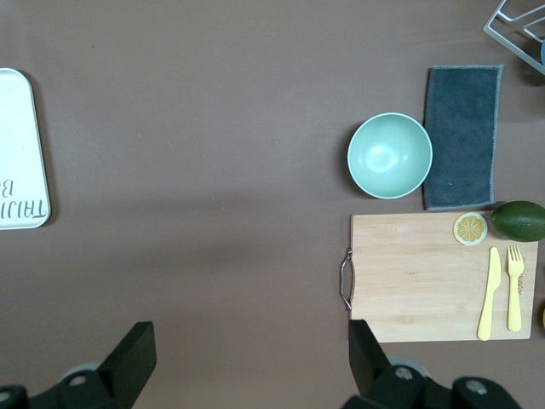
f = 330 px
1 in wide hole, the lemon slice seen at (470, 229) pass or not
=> No.
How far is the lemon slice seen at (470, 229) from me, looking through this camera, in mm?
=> 568
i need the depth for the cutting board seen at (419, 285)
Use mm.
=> 583
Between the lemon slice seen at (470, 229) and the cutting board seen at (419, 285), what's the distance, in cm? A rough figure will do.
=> 13
